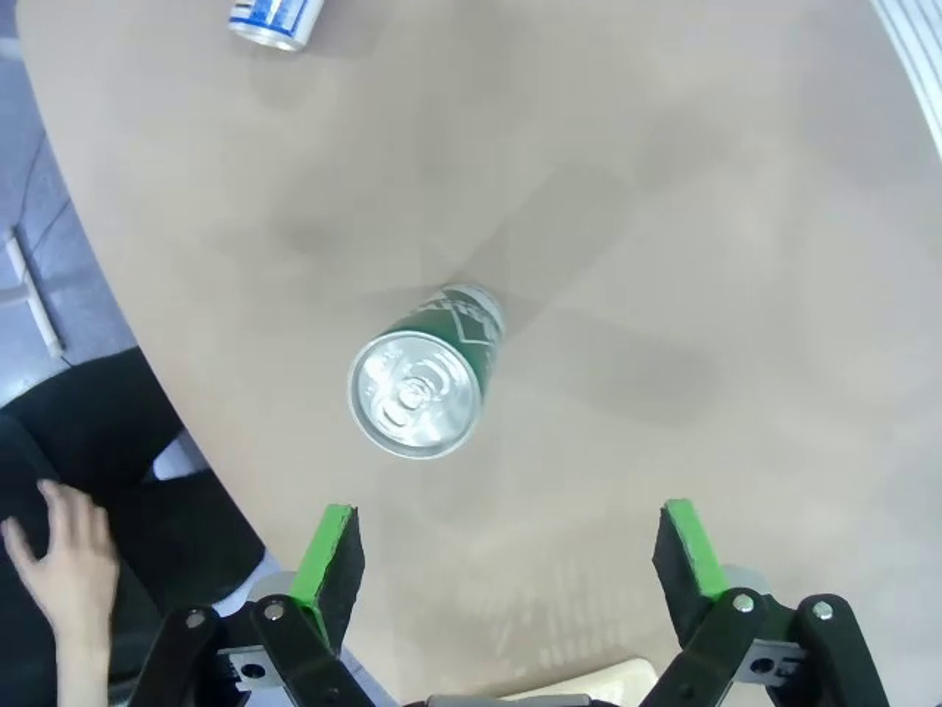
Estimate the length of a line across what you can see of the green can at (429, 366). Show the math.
Physical size ≈ 4.8 cm
Opposite edges: (397, 323), (473, 424)
Size in pixels = √((473 − 397)² + (424 − 323)²) = 126 px
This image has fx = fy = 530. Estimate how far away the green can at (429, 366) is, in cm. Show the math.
Distance from the camera = focal length × physical size / size in pixels = 530 × 4.8 / 126 = 20.2 cm
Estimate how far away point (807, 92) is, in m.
0.251
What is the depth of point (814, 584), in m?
0.343
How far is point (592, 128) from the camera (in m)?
0.281
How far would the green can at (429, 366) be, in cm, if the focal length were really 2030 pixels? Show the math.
Distance from the camera = focal length × physical size / size in pixels = 2030 × 4.8 / 126 = 77.3 cm
